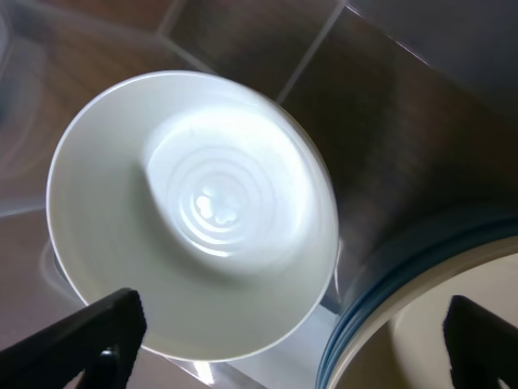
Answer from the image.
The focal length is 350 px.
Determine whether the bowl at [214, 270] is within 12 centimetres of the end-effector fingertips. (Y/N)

Y

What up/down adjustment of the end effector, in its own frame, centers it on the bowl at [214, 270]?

down by 4.3 centimetres

